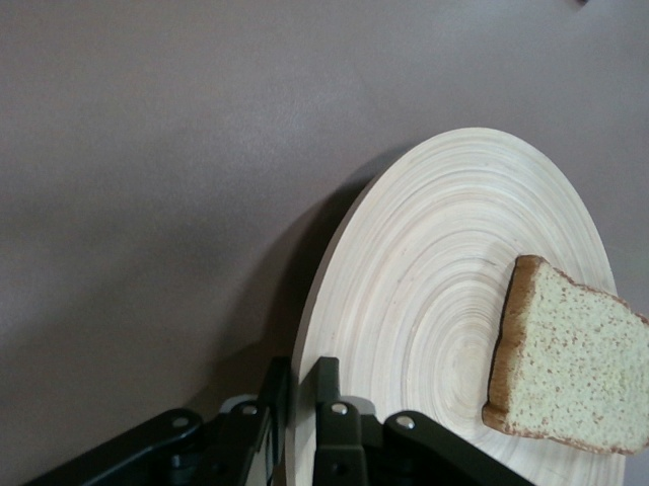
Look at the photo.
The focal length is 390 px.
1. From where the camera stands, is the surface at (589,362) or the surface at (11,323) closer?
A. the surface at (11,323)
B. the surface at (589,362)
A
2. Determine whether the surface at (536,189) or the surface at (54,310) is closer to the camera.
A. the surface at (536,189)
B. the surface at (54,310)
B
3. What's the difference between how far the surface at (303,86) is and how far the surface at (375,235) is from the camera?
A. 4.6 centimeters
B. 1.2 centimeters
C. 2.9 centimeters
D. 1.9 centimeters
C
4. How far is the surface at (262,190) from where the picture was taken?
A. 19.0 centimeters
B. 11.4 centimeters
A
